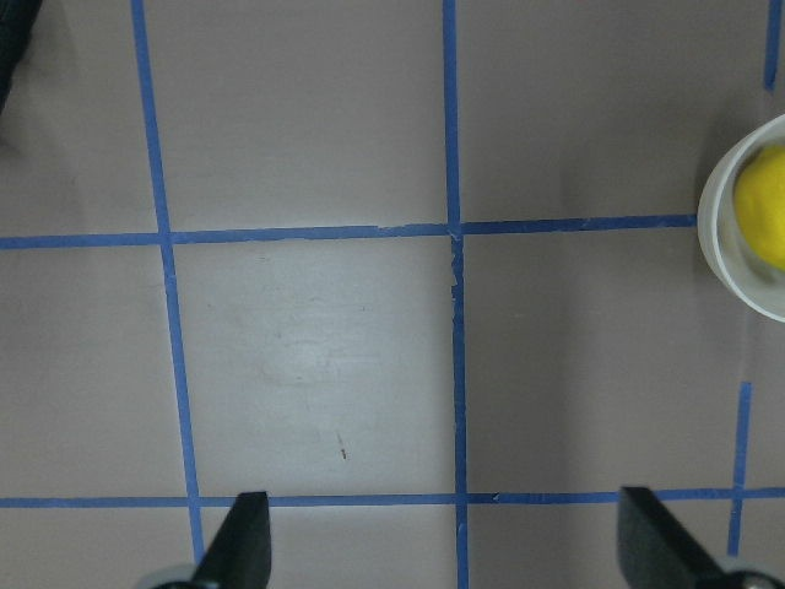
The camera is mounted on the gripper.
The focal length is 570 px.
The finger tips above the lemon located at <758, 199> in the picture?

No.

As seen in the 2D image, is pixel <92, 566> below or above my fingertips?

Pixel <92, 566> appears below the fingertips in the 2D image.

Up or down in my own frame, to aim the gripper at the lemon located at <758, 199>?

Move up.

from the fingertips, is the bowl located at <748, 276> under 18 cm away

no

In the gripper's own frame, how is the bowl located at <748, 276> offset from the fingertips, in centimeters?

Go 27.0 cm to the right, 4.0 cm up and 30.6 cm forward.

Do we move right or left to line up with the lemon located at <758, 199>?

Should be right.

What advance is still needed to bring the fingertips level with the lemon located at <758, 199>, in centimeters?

About 26.1 cm, forward only.

